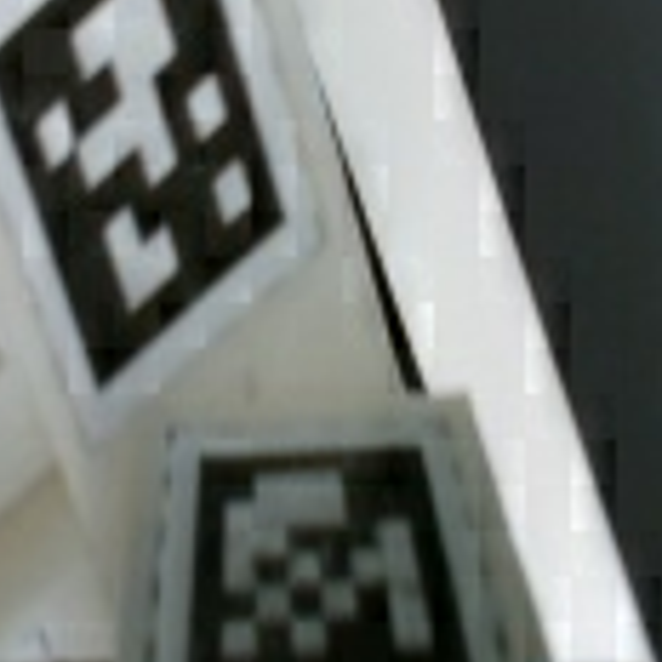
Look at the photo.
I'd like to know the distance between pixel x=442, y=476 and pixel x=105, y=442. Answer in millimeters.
31
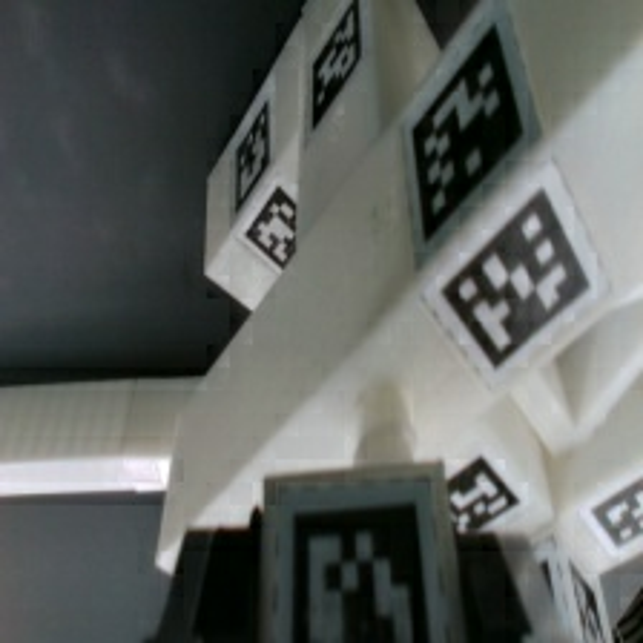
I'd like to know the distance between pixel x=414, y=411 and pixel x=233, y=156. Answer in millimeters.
110
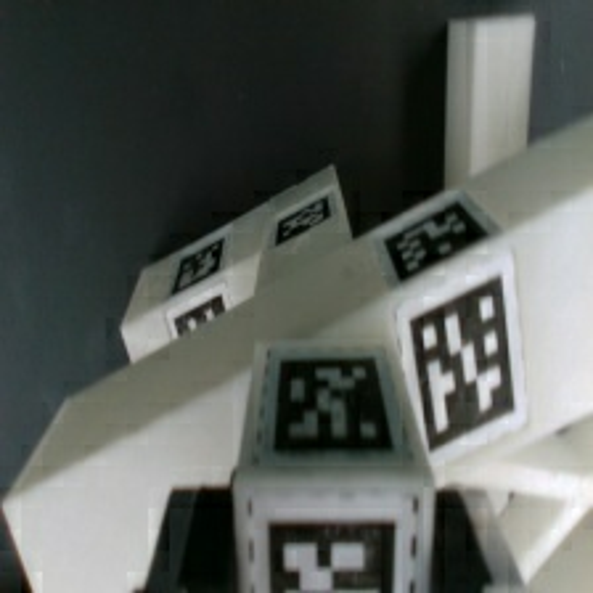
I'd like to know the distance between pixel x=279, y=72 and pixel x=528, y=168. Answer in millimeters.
103
